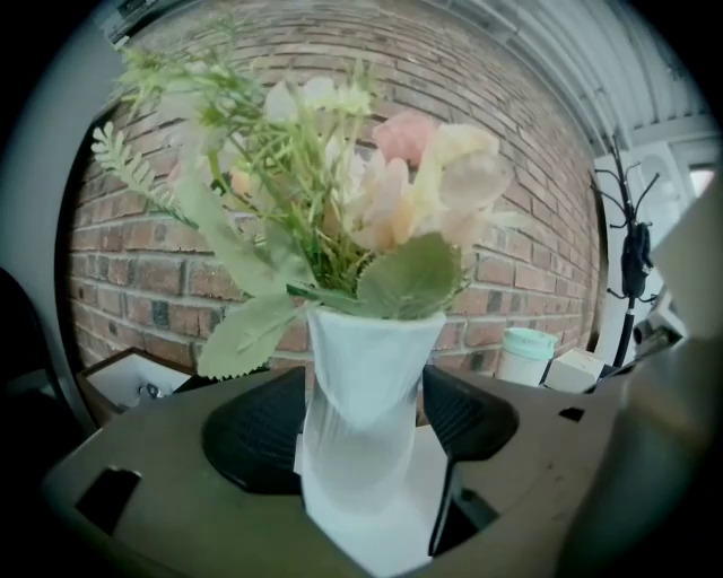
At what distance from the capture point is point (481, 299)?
0.258 m

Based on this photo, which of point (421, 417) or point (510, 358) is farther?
point (421, 417)

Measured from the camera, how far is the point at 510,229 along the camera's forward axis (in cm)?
26.1

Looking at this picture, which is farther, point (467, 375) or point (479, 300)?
point (479, 300)

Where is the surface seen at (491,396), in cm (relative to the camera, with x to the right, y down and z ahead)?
(4.4, 3.7, 4.4)

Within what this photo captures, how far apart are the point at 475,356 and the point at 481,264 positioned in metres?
0.166

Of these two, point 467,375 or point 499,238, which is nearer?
point 467,375

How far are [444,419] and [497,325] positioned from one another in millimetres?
309

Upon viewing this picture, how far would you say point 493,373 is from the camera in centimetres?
28.9

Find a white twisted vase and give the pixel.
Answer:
[364,419]

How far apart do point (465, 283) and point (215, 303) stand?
358 mm

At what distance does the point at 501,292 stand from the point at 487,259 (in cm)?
7.6

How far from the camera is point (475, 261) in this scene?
0.812ft

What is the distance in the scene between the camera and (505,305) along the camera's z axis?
275mm

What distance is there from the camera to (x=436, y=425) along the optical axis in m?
0.065

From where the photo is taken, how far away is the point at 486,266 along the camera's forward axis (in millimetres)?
254

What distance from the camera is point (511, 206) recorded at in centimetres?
25.8

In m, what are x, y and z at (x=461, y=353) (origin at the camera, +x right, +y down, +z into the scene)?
(0.170, 0.114, 0.261)
